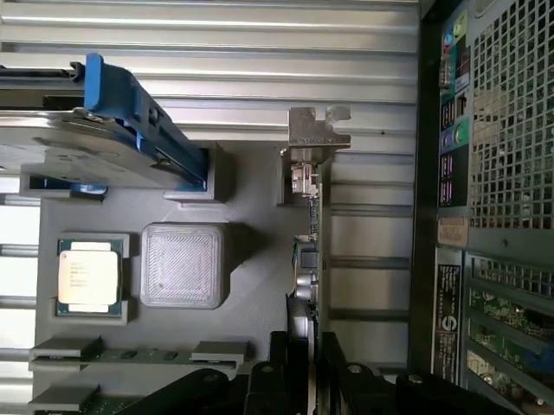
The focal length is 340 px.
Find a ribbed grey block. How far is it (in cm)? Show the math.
Location: (183, 265)
Opposite edges: (141, 264), (225, 266)
Apparent size = √((225 - 141)² + (266 - 264)²) = 84 px
True size ≈ 2.8 cm
Depth = focal length × true size / apparent size = 340 × 2.8 / 84 = 11.3 cm
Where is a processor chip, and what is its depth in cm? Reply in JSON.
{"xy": [89, 277], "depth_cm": 23.9}
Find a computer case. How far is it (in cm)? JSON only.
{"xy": [511, 130], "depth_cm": 16.5}
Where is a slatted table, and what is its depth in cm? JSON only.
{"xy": [217, 53], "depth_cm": 26.6}
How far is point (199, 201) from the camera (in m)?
0.242
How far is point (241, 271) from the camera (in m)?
0.252
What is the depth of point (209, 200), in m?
0.219
